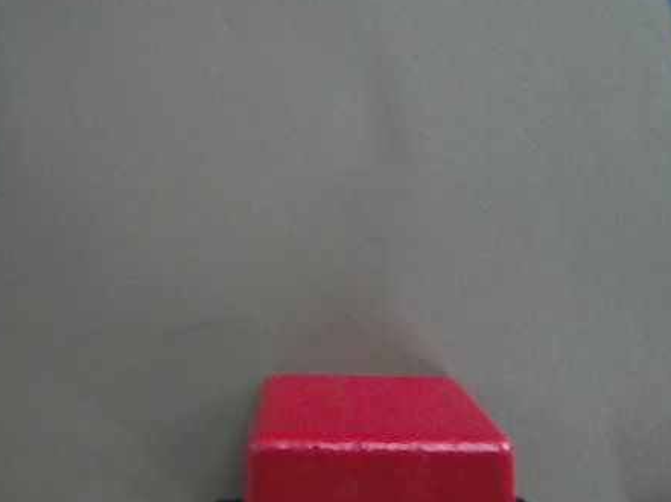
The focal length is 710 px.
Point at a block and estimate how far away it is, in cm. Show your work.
Pixel: (343, 444)
Opposite edges: (248, 445), (510, 445)
Size in pixels = 510 − 248 = 262 px
Physical size ≈ 5.0 cm
Distance from the camera = focal length × physical size / size in pixels = 710 × 5.0 / 262 = 13.5 cm
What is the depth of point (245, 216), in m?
0.18
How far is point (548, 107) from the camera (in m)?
0.19
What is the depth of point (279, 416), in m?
0.15
